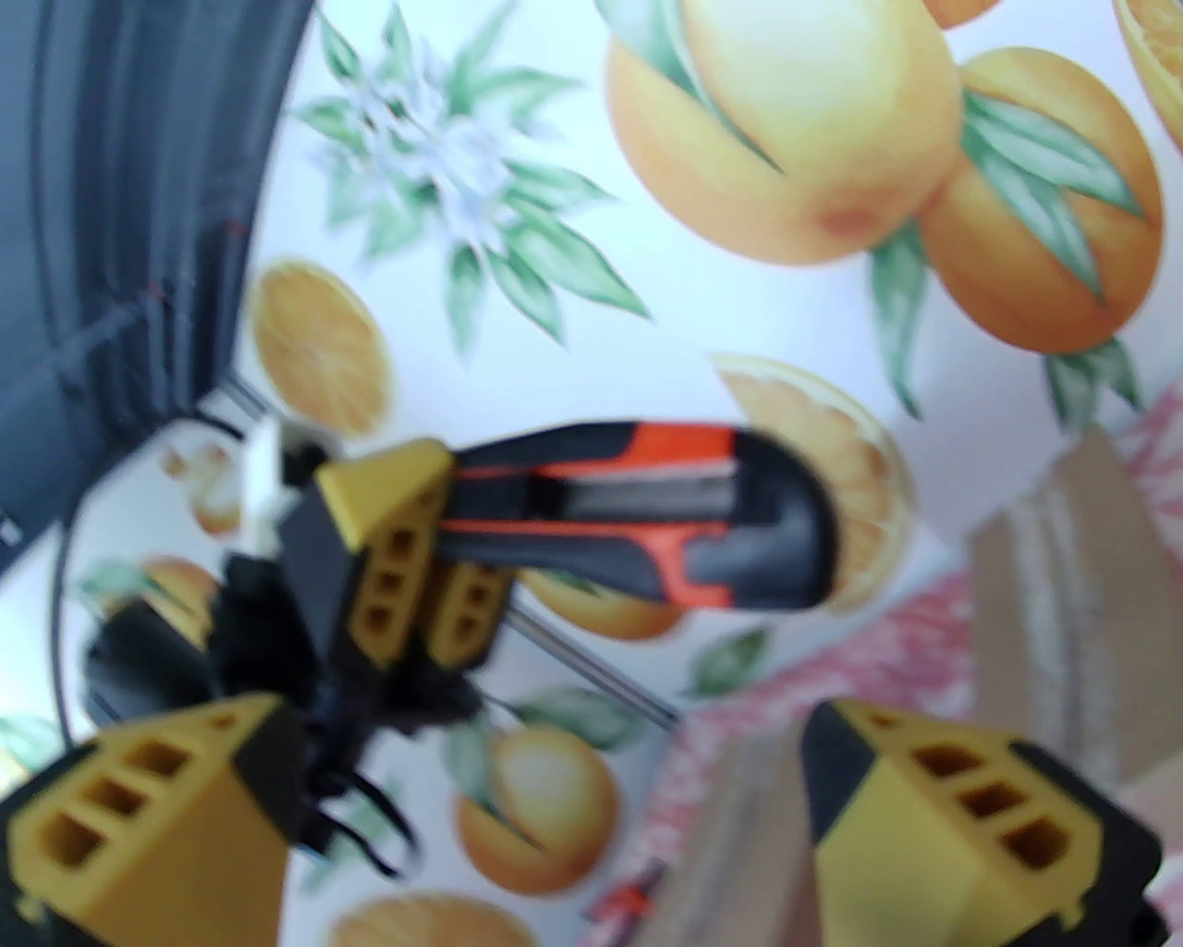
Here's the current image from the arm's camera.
How wide does the orange-and-black utility knife at (684, 514) measure?
about 3.8 cm
I'd like to know the distance between the orange-and-black utility knife at (684, 514) and the cardboard box at (741, 886).
about 31.1 cm
What's the range from the camera to the orange-and-black utility knife at (684, 514)?
about 13.1 cm
